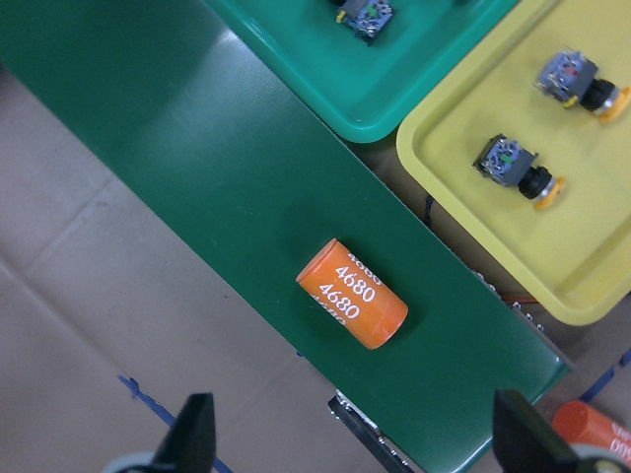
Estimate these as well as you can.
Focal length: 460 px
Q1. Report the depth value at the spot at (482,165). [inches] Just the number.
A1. 16.4

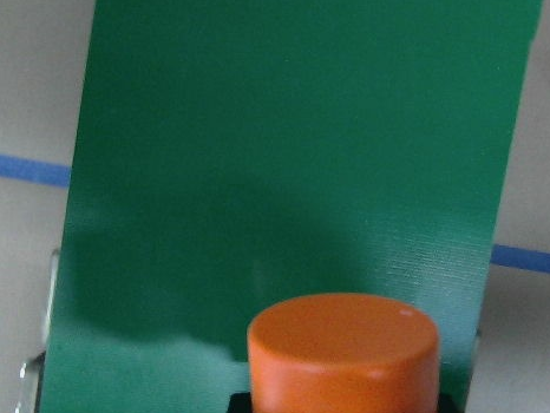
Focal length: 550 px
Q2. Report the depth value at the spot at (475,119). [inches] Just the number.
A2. 7.3

